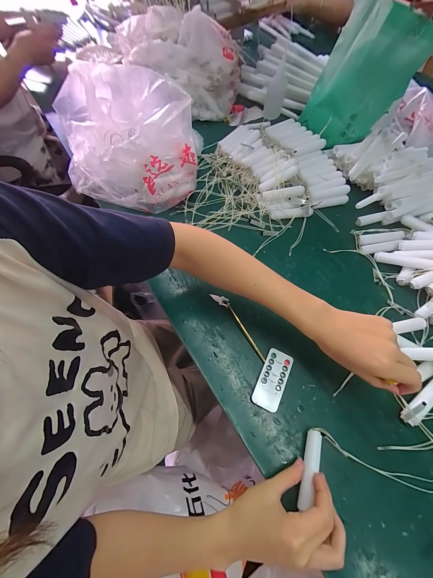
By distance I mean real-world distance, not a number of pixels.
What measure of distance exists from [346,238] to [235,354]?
333mm

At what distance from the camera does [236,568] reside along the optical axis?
432 millimetres

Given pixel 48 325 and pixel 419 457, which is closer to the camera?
pixel 48 325

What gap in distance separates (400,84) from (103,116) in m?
0.590

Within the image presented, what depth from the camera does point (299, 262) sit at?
0.444m

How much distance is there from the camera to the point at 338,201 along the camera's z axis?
0.513 m

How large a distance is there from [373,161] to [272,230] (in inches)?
11.73

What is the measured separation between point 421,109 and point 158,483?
1.093m

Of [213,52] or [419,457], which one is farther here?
[213,52]

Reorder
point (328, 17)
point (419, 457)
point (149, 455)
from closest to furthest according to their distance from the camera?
point (419, 457) → point (149, 455) → point (328, 17)

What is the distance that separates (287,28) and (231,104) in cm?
61.0

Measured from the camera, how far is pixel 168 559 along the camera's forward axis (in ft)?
0.844

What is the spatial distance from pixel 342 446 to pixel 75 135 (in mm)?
698

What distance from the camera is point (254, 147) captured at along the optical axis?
534 mm

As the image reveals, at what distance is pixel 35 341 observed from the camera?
216 millimetres

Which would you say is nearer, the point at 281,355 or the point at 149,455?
the point at 281,355

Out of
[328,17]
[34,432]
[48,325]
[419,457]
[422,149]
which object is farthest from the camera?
[328,17]

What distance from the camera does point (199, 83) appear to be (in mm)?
627

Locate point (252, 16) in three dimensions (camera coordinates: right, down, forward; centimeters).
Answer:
(10.8, -81.8, 68.9)

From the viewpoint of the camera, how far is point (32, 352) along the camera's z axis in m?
0.211

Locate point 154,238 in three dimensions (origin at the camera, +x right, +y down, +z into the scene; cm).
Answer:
(-7.2, -5.9, 26.8)

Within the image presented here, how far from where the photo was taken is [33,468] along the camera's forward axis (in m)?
0.198

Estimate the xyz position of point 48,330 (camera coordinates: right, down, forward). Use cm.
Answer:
(-17.0, 4.2, 23.2)
